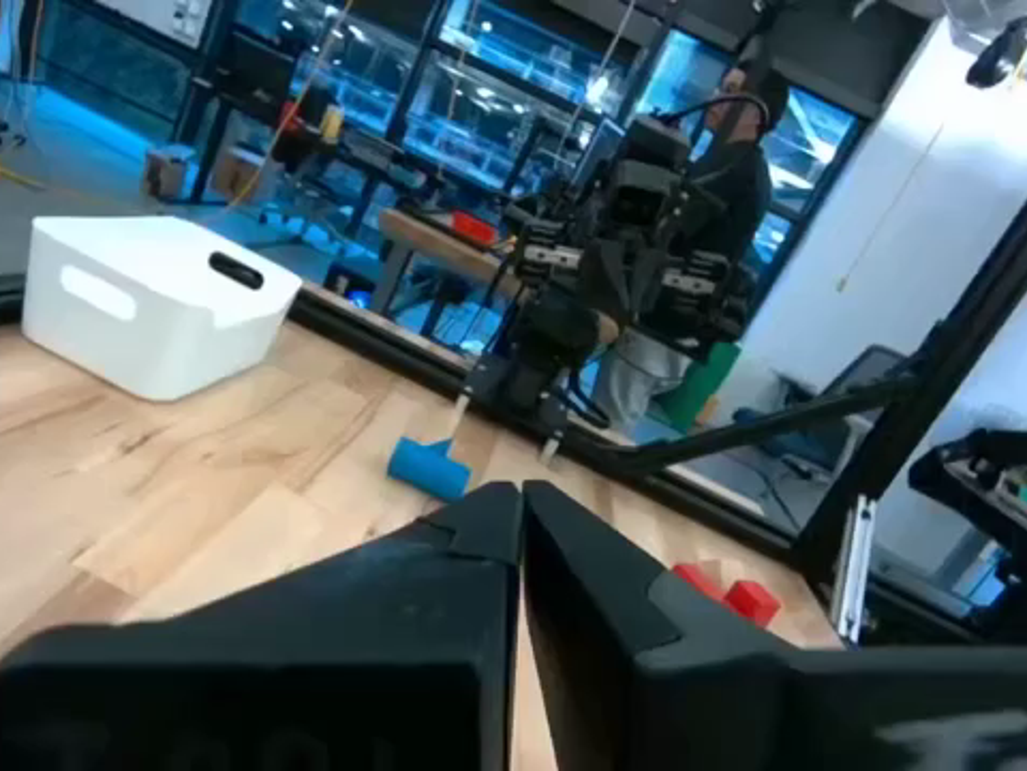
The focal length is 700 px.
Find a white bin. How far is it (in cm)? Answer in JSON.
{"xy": [155, 300], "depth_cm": 45.3}
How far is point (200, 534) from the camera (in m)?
0.38
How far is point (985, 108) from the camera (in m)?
3.44
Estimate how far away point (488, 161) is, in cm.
391.4
